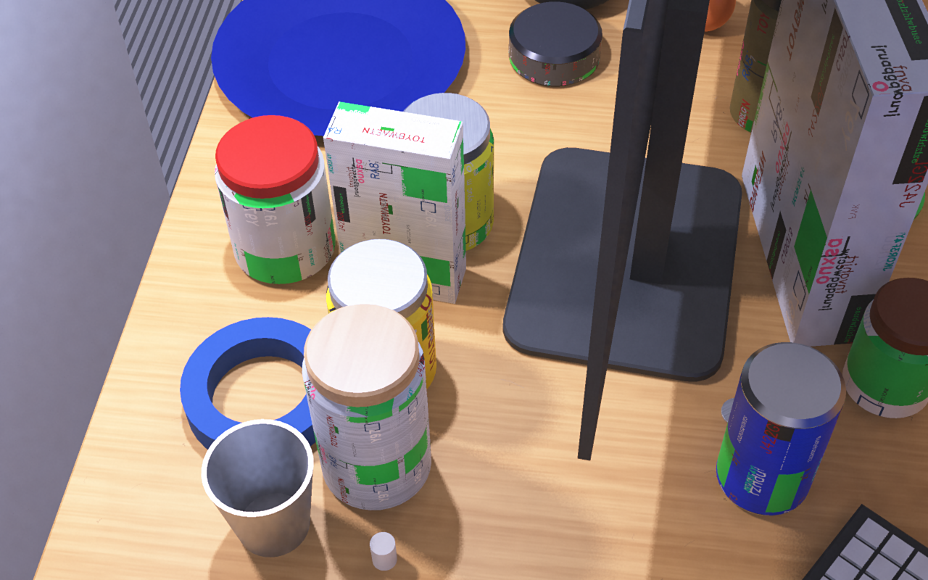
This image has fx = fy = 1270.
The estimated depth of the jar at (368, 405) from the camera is 78.5 centimeters.
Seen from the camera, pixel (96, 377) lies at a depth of 158.9 centimeters.
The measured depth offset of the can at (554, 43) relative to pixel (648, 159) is 24.4 centimeters.
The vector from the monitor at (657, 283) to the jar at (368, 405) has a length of 31.0 centimeters.
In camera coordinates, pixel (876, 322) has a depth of 87.3 centimeters.
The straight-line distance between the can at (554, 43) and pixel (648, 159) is 28.0 centimeters.
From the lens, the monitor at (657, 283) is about 99.8 centimeters away.
